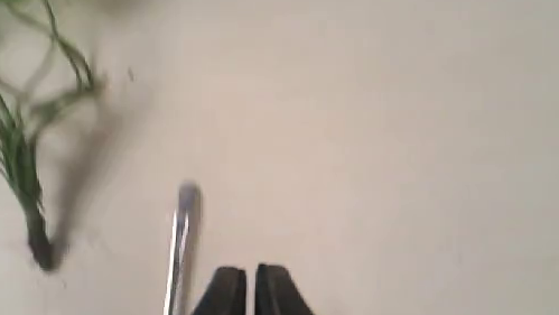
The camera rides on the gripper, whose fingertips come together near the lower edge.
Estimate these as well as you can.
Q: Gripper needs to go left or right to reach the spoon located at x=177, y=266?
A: Left
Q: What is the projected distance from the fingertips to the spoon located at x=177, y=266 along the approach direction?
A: 7.8 inches
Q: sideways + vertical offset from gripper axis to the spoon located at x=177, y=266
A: Left 1.8 inches / down 4.4 inches
